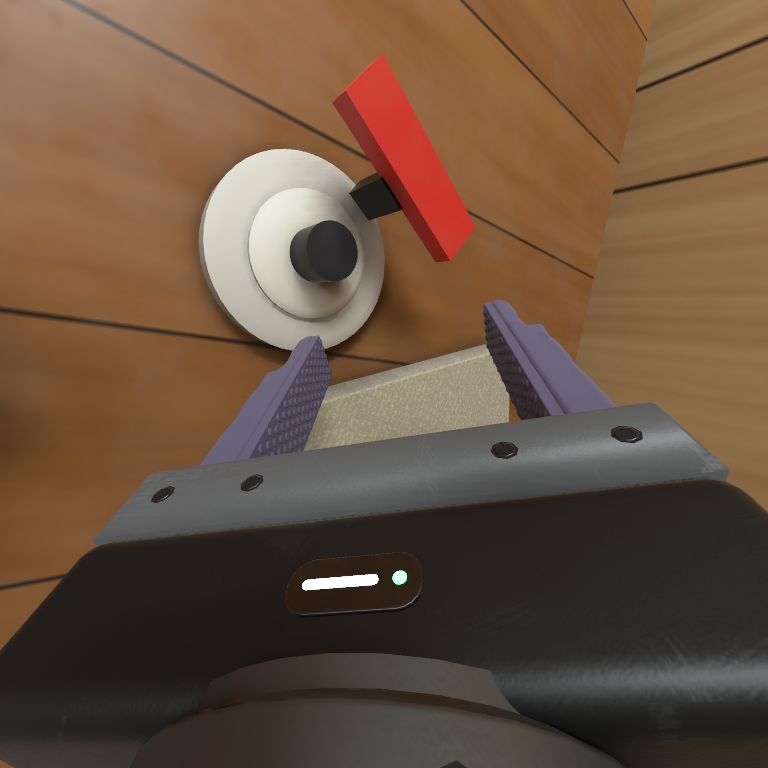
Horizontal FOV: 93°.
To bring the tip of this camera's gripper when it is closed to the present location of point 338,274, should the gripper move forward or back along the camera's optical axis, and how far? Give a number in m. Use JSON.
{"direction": "forward", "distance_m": 0.024}

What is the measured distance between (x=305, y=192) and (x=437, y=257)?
8.7 cm

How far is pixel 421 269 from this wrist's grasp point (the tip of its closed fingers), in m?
0.14

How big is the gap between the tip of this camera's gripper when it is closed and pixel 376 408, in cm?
9.2

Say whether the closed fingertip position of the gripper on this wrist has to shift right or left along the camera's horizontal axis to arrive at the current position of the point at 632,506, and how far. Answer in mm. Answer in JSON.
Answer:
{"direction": "right", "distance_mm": 25}

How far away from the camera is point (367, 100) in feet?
0.57

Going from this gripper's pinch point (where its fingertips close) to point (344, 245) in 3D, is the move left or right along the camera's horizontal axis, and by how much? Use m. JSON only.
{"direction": "left", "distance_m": 0.032}

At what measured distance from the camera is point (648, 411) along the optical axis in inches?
2.66

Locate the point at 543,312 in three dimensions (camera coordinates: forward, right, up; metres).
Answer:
(0.416, 0.181, 0.081)

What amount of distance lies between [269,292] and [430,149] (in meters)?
0.12

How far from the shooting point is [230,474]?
0.08 meters

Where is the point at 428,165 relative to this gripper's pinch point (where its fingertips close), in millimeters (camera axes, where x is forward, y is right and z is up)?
(17, 15, 99)

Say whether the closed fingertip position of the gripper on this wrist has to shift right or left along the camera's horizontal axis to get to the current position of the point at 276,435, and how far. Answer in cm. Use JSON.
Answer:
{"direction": "left", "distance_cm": 4.5}

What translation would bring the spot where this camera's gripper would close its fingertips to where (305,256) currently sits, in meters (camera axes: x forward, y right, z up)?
(0.014, -0.052, 0.048)

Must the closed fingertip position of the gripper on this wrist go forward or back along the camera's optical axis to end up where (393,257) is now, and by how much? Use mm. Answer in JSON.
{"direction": "forward", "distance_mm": 102}

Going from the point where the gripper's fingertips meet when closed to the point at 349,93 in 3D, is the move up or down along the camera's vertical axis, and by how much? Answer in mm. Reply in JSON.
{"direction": "up", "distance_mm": 113}

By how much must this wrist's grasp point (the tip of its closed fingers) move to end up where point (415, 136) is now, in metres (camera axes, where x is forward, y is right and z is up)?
(0.009, 0.007, 0.109)

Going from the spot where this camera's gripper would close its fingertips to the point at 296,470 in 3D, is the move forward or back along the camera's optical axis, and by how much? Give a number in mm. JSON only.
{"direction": "back", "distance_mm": 109}

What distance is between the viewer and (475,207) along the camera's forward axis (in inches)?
12.85

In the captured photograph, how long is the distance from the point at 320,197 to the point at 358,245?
3.6 centimetres
